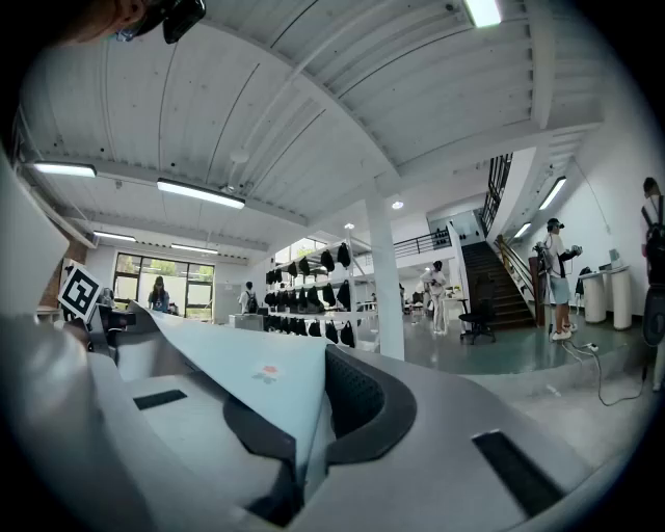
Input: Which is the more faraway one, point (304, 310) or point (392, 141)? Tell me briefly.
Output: Point (304, 310), I'd say.
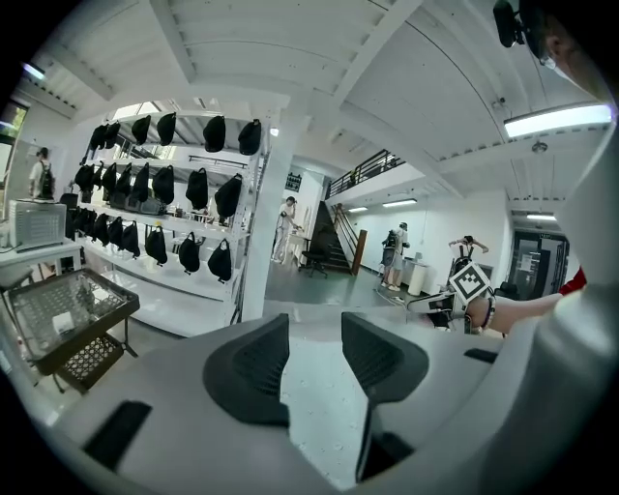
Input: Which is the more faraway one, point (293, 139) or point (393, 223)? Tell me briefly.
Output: Point (393, 223), I'd say.
